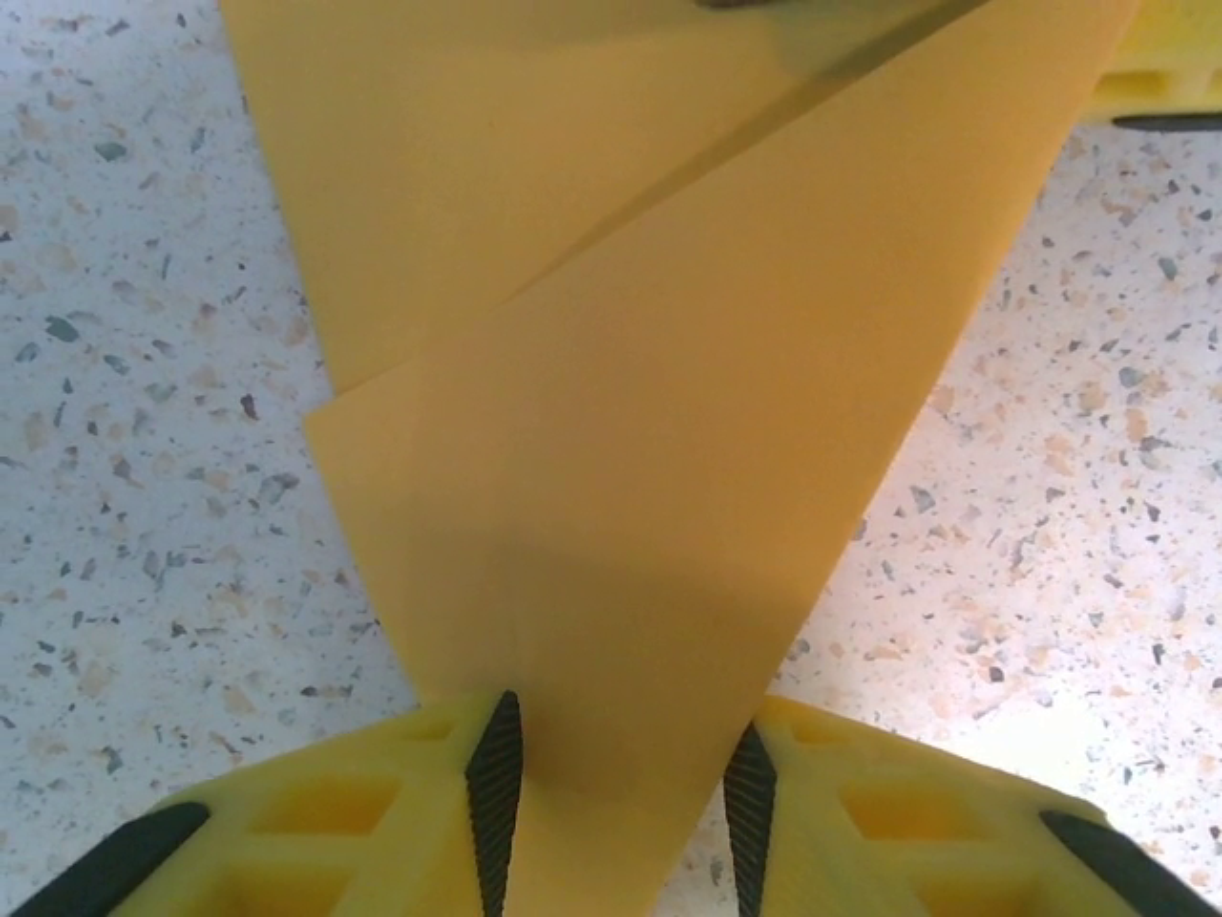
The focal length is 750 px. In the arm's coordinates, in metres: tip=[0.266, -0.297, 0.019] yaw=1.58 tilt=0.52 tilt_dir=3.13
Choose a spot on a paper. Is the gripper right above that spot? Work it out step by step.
Paper: at (600, 497)
Spot straight below the gripper: (620, 719)
Gap right in the picture: about -0.003 m
Gap up in the picture: about 0.029 m
Picture right, in the arm's axes = (cos(yaw), sin(yaw)) = (cos(1.58), sin(1.58)) = (-0.009, 1.000)
Picture up, in the arm's axes = (-sin(yaw), cos(yaw)) = (-1.000, -0.009)
Move = gap right * picture right + gap up * picture up = -0.003 * (-0.009, 1.000) + 0.029 * (-1.000, -0.009) = (-0.029, -0.003) m
Target = tip + move = (0.266, -0.297) + (-0.029, -0.003) = (0.237, -0.300) m
Length of the move = sqrt((-0.029)^2 + (-0.003)^2) = 0.029 m
Lined up (within 0.02 m)? 0.029 >= 0.02, so no
